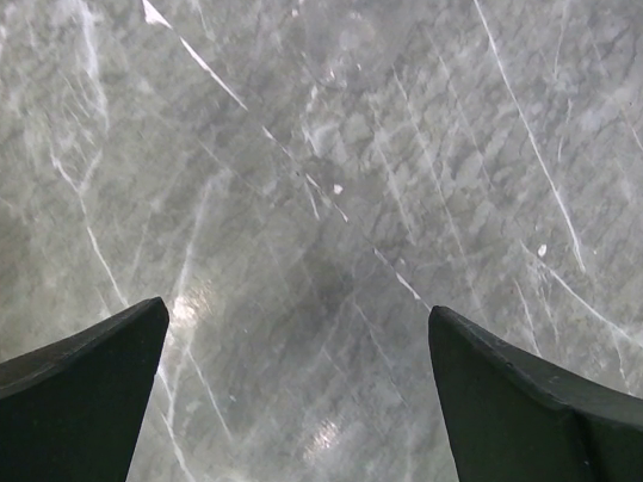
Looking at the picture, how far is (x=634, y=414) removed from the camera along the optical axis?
0.069 m

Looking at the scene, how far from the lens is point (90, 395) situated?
0.098m

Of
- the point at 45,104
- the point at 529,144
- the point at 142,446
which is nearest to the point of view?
the point at 142,446

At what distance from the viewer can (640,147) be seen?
33.2cm

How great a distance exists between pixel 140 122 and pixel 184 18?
75 millimetres

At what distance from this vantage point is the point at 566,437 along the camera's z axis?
0.233ft

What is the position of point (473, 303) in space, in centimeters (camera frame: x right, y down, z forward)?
(9.7, 4.0, 30.0)

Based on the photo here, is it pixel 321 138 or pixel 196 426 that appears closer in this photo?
pixel 196 426

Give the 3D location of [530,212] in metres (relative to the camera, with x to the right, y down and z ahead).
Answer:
(0.139, -0.019, 0.314)

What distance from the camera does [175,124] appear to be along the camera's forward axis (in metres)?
0.291

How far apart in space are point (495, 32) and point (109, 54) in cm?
25.8

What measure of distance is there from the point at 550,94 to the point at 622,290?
0.143m

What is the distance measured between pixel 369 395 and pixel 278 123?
0.179 metres

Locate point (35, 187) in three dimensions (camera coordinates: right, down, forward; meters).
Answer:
(-0.171, -0.032, 0.275)

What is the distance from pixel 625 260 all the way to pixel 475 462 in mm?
273

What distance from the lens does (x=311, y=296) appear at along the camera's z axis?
0.287 meters

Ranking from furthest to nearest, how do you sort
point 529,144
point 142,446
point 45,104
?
point 529,144 → point 45,104 → point 142,446

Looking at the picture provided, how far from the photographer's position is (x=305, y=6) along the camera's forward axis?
0.314 meters

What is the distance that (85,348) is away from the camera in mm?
98

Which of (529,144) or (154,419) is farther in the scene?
(529,144)

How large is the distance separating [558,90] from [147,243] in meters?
0.295

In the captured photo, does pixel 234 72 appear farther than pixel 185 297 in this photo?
Yes

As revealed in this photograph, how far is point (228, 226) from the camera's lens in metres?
0.287
